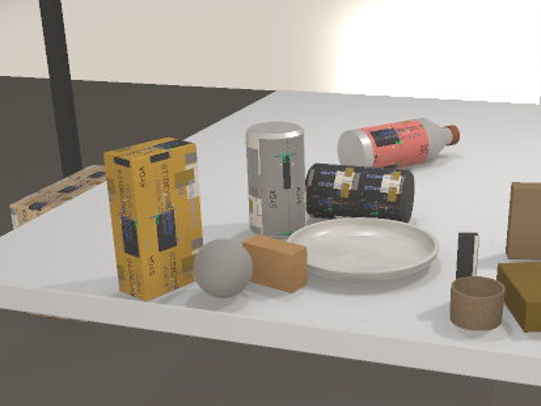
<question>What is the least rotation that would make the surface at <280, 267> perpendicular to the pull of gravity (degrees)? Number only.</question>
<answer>90</answer>
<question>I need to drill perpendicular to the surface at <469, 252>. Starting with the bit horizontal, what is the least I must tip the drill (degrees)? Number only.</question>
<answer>0</answer>
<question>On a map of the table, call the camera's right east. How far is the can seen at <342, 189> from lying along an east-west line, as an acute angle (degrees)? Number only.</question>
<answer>20</answer>
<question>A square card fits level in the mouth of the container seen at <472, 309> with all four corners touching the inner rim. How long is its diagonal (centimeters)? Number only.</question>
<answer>4.3</answer>
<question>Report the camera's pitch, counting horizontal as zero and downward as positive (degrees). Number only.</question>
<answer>18</answer>
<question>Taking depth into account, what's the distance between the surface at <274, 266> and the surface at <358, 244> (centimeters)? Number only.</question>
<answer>13.9</answer>
